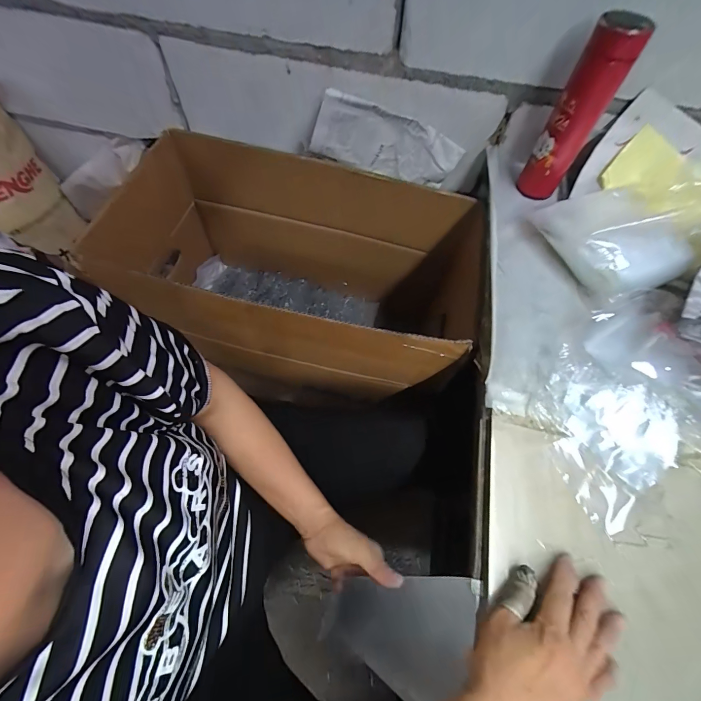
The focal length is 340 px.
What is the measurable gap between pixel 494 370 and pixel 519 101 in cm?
49.6

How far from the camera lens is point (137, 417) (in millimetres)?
251

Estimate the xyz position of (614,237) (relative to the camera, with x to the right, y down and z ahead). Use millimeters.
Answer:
(373, -160, 484)

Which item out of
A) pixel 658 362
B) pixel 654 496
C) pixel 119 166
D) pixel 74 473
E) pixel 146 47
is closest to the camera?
pixel 74 473

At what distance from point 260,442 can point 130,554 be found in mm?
201

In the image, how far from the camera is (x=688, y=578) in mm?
346

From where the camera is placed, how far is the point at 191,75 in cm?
66.4

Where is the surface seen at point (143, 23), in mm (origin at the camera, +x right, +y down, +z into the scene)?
(-324, -513, 537)

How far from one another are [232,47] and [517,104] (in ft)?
1.645

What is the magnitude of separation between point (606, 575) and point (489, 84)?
73.2 cm

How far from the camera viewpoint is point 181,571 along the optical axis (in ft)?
0.883

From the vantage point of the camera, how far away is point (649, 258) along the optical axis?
48.6 centimetres

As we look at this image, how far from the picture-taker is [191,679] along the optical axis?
0.280 meters

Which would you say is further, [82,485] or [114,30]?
[114,30]

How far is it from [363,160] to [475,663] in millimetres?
777

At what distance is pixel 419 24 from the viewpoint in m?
0.583

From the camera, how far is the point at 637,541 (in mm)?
356

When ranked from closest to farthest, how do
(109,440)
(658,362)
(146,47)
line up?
(109,440), (658,362), (146,47)

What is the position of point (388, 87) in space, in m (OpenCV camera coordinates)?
(0.066, -0.458, 0.596)

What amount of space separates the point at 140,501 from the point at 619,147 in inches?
32.54

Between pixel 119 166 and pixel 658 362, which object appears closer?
pixel 658 362

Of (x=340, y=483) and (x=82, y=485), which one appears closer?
(x=82, y=485)

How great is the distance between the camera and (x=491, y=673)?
271 millimetres
